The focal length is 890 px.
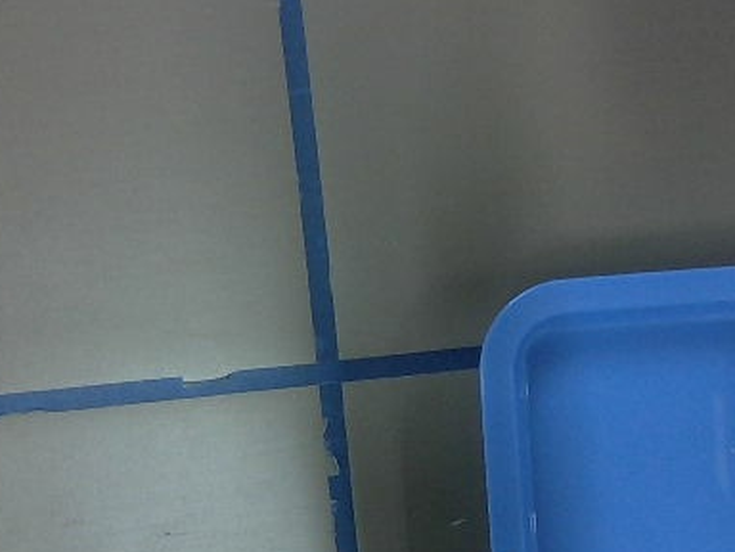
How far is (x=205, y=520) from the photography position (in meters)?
0.390

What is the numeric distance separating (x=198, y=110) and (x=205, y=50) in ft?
0.081

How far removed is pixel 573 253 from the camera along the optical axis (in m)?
0.388

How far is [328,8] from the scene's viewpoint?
0.384 m

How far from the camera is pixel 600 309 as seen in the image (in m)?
0.359

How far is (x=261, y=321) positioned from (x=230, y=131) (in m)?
0.082

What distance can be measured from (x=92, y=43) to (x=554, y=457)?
266 mm

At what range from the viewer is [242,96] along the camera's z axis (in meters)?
0.385

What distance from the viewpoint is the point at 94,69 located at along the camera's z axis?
1.261 ft

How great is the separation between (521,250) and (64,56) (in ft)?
0.689

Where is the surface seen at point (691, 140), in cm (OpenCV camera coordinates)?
(14.2, -5.9, 38.7)

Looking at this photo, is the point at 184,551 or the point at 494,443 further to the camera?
the point at 184,551

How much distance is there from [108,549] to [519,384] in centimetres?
19.5

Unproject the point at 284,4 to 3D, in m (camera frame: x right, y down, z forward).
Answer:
(-0.035, -0.114, 0.384)

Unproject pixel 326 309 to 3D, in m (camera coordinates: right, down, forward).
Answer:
(-0.018, 0.015, 0.388)

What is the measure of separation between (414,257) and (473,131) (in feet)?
0.197

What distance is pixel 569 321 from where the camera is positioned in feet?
1.208

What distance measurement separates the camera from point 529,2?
38.5 centimetres

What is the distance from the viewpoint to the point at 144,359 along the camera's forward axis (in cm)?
38.8

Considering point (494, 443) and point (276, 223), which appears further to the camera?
point (276, 223)
